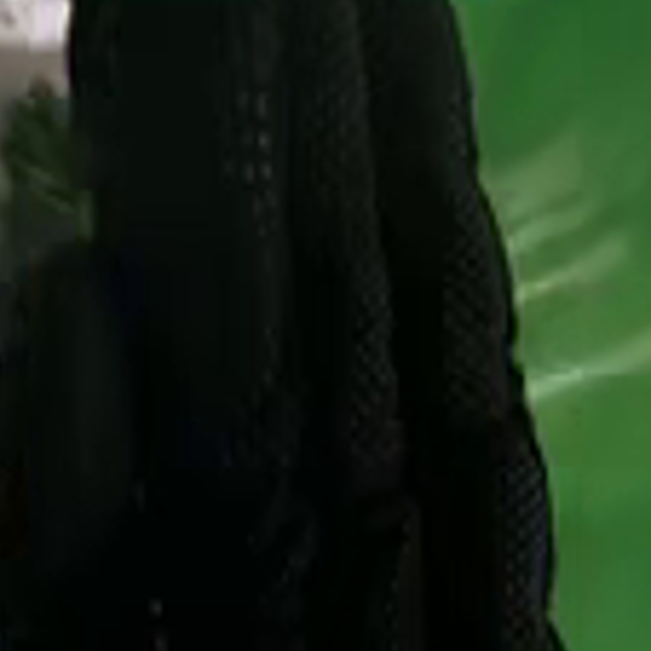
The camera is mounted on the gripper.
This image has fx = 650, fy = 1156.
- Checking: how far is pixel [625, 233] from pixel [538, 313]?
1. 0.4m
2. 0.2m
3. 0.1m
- 2. 0.2m
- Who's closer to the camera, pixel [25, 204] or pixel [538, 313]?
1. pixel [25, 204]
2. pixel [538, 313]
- 2. pixel [538, 313]
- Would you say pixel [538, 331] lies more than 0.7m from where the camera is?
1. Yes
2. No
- 1. Yes
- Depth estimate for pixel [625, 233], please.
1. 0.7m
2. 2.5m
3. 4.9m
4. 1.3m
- 4. 1.3m
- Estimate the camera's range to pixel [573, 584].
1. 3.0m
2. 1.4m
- 2. 1.4m
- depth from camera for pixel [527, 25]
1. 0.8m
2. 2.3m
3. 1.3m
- 3. 1.3m
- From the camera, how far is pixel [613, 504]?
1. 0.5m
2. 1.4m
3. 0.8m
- 2. 1.4m
